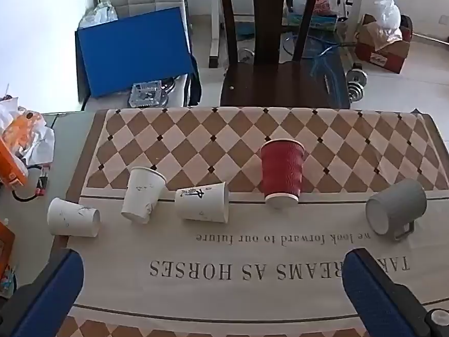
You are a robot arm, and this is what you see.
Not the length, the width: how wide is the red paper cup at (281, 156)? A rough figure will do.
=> 75mm wide.
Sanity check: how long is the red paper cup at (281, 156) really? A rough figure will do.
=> I'd put the red paper cup at (281, 156) at 128mm.
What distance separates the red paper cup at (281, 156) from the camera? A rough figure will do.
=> Maybe 572mm.
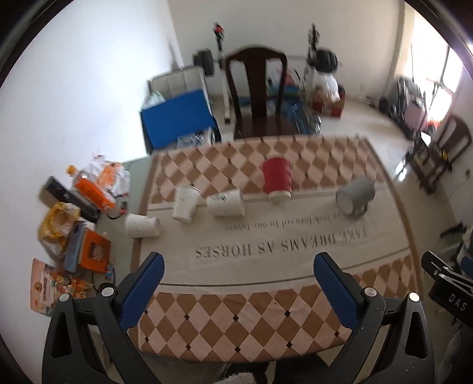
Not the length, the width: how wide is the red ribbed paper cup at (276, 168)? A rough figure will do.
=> 74mm wide.
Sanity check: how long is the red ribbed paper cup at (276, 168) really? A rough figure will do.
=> I'd put the red ribbed paper cup at (276, 168) at 125mm.
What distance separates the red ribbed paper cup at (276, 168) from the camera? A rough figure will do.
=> Maybe 476mm.
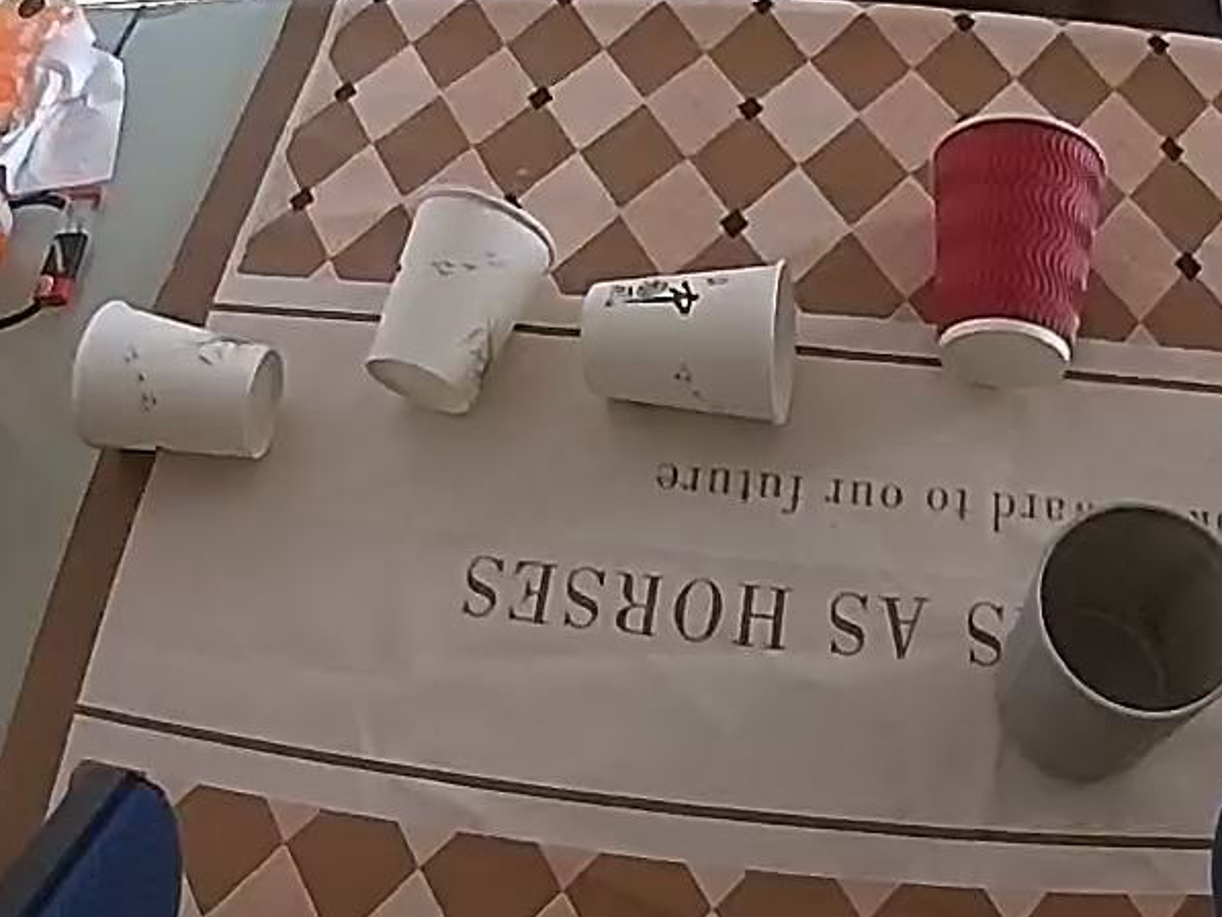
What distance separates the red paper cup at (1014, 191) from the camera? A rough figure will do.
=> Maybe 562mm.
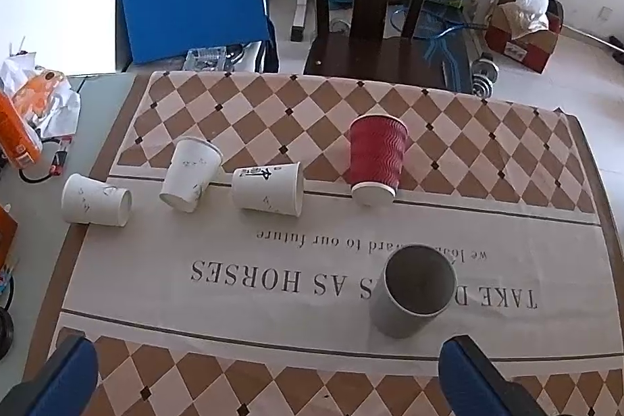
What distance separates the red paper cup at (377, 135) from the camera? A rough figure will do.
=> Maybe 554mm.
